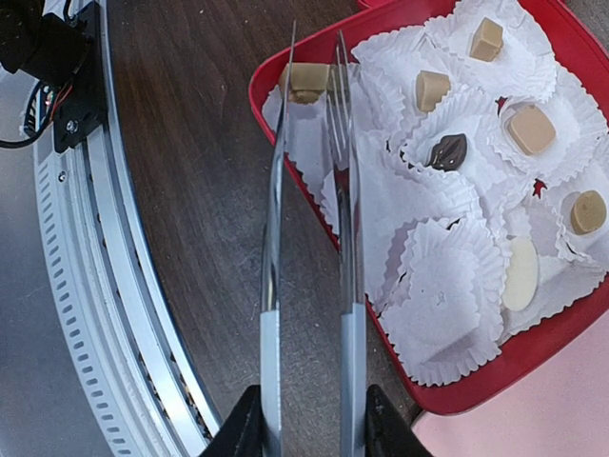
Find the distance between pixel [433, 442] and the camera. Give it in mm. Format: JSON
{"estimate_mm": 155}
camera to pixel [548, 391] distance pls
Give it in mm. Format: JSON
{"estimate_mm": 143}
Which of pixel [96, 102] or pixel [379, 322] is the shorter distance from the camera? Format: JSON
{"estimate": "pixel [379, 322]"}
What's the distance to pixel [567, 204] from the camera position, in mm? Format: JSON
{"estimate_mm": 148}
